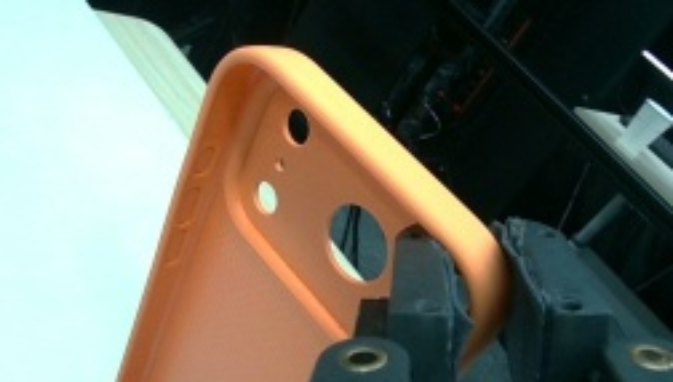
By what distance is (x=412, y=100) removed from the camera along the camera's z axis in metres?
1.987

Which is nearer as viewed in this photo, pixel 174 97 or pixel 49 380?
pixel 49 380

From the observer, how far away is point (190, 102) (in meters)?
0.636

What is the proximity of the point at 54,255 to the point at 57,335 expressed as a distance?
0.061m

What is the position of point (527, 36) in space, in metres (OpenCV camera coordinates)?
(0.636, -0.515, 1.890)

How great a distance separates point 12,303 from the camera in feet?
1.147

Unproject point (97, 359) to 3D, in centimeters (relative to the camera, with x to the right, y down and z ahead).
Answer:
(-13.3, 9.6, 34.6)

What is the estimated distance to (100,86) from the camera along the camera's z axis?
54.6cm

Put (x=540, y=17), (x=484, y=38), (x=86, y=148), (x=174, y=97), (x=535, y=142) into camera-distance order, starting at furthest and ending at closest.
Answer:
(x=540, y=17)
(x=535, y=142)
(x=484, y=38)
(x=174, y=97)
(x=86, y=148)

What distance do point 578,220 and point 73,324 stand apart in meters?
1.612

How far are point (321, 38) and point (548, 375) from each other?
165.5cm

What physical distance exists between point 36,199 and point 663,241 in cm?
155.5

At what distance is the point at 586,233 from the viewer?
1496 millimetres

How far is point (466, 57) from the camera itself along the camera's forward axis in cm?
200.3

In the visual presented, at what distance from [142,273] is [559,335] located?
37.6cm

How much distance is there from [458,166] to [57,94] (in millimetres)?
1658

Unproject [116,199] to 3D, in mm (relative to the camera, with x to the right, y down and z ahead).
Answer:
(-157, 7, 452)

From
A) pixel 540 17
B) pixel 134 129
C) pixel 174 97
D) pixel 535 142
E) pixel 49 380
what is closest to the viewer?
pixel 49 380

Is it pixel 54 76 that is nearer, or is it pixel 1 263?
pixel 1 263

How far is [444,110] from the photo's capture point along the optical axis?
6.890 feet

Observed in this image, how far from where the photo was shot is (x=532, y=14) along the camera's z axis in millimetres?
1894

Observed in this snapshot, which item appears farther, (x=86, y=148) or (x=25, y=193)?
(x=86, y=148)

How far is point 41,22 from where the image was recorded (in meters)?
0.576
